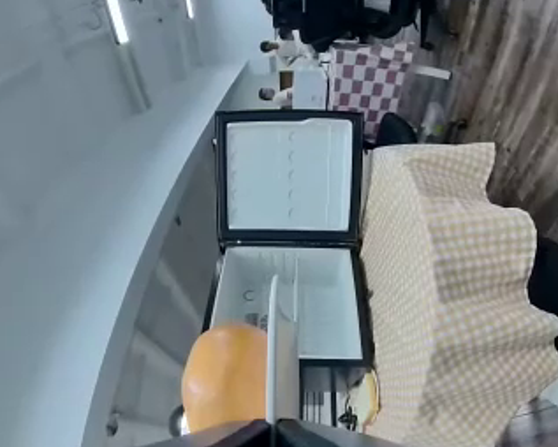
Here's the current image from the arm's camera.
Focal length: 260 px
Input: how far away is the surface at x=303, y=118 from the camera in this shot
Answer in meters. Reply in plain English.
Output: The camera is 0.83m from the surface at x=303, y=118.
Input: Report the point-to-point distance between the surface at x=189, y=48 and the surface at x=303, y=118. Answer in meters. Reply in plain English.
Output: I'd say 5.62m.
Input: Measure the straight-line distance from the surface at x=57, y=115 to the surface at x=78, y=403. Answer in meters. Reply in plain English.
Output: Just about 3.09m.
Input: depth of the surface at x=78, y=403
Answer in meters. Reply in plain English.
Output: About 1.18m from the camera.
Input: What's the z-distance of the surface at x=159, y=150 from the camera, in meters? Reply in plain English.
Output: The camera is 3.20m from the surface at x=159, y=150.
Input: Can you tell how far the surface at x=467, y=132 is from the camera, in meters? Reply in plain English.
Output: Depth: 1.39m.
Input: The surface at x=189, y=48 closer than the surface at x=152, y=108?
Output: No
